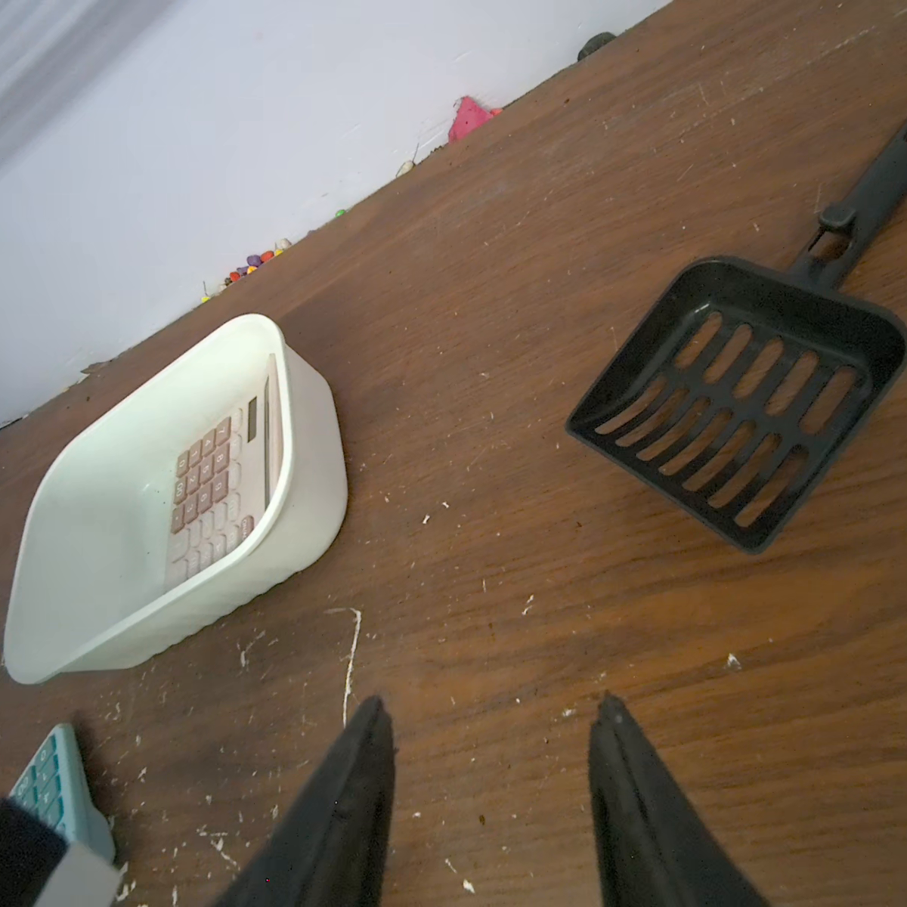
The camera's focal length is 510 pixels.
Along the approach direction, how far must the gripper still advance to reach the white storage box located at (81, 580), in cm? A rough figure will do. 22 cm
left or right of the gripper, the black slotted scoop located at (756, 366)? right
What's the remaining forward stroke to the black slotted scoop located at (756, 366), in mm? 172 mm
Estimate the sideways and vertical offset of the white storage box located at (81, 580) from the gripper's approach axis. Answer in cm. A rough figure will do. left: 29 cm; down: 16 cm
